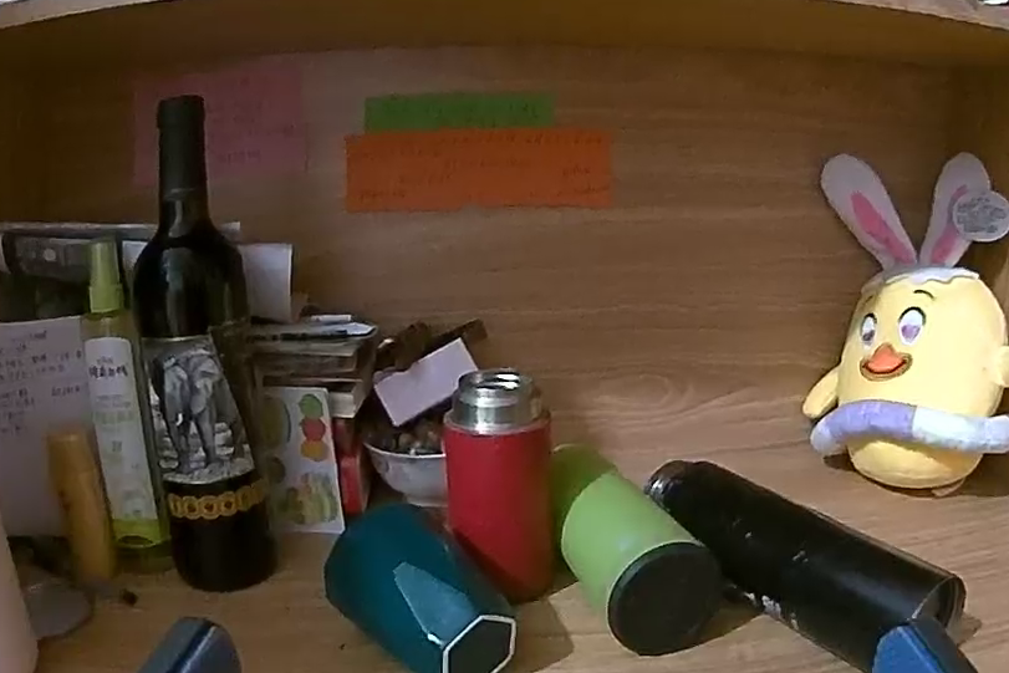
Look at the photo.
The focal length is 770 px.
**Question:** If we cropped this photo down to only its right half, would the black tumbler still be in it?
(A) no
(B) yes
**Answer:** (B) yes

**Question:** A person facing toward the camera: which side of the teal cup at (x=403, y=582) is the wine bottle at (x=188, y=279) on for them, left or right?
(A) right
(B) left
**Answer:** (A) right

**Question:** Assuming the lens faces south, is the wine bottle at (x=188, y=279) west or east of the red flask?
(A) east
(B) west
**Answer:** (A) east

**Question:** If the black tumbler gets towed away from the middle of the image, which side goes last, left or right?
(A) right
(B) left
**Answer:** (B) left

